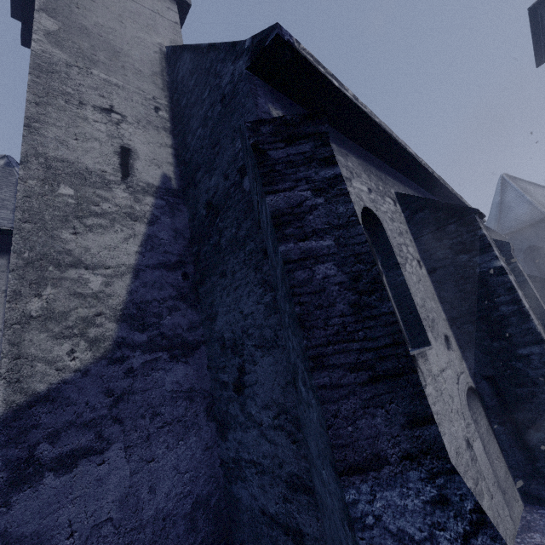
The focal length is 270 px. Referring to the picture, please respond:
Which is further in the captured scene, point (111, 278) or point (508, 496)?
point (508, 496)

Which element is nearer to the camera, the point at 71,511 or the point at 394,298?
the point at 71,511

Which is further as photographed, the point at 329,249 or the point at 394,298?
the point at 394,298

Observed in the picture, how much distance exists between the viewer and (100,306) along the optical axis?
3807 millimetres

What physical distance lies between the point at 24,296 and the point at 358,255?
154 inches

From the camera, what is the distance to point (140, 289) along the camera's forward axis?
4.25 m

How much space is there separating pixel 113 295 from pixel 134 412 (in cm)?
162

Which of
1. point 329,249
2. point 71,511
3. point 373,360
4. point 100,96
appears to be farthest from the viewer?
point 100,96

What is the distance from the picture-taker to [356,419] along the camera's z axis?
1.55 m

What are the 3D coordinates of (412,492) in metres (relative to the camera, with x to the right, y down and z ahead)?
(0.70, 1.11, 1.37)

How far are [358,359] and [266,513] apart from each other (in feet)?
9.40

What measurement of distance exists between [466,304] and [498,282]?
0.67 meters

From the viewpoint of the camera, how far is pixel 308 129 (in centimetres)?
224

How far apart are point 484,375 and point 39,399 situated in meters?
6.91

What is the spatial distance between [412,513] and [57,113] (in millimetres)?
6491

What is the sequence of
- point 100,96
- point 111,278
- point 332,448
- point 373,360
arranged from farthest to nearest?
1. point 100,96
2. point 111,278
3. point 373,360
4. point 332,448

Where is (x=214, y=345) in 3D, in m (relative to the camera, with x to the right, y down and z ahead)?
(-0.93, 1.16, 4.34)

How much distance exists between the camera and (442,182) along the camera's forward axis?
8156 mm

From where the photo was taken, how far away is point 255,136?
7.26ft

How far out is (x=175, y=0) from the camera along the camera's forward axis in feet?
26.9

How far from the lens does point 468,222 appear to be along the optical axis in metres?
5.37

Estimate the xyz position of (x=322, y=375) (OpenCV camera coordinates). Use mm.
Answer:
(298, 615, 1633)

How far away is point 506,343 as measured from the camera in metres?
4.89
